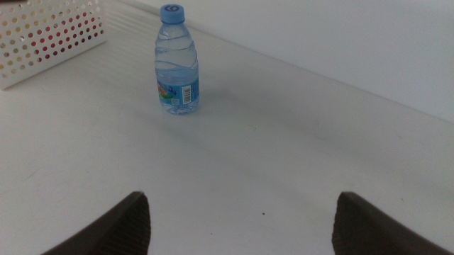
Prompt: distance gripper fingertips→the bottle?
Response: 36.3 centimeters

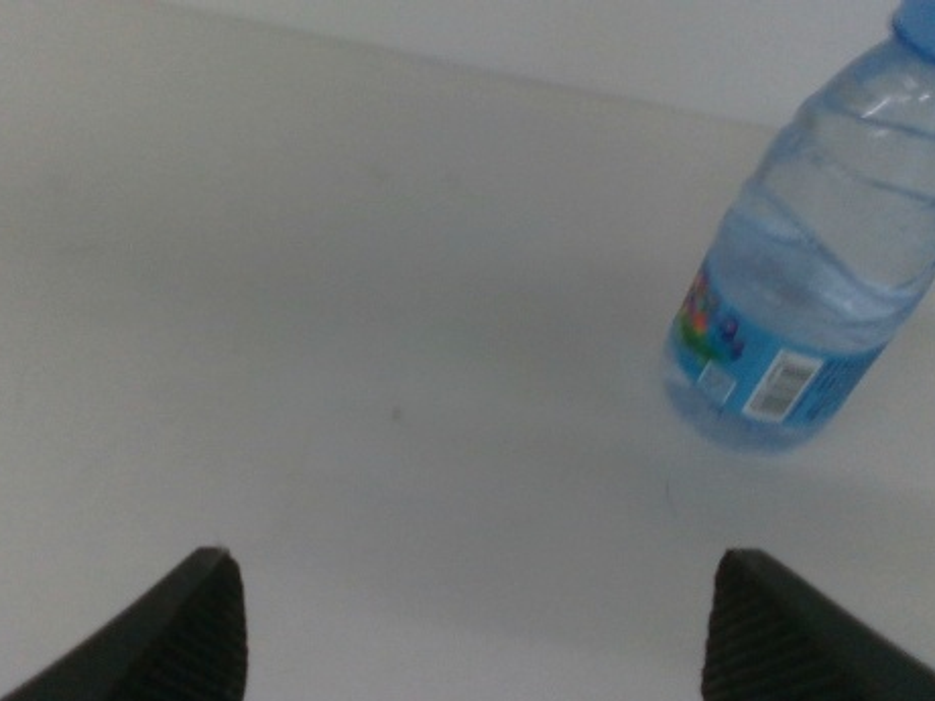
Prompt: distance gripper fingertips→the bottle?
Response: 19.5 centimeters

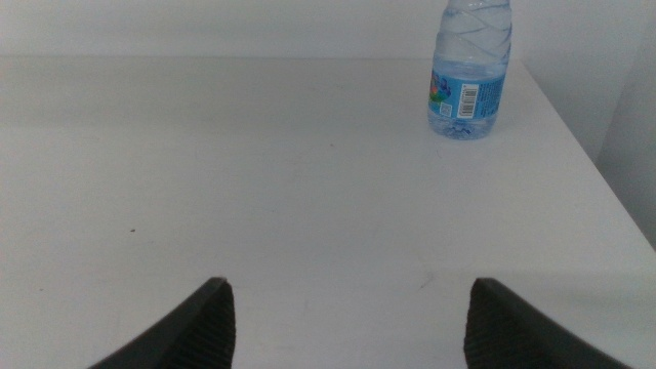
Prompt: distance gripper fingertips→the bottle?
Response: 33.1 centimeters

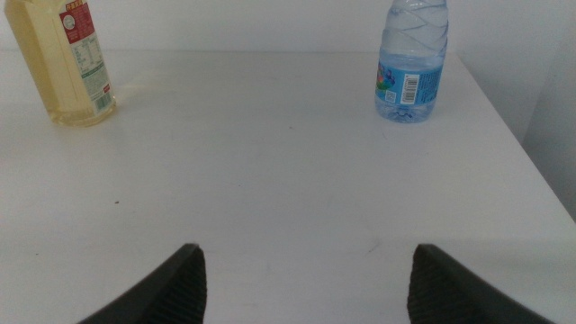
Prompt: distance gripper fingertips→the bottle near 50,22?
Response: 37.8 centimeters

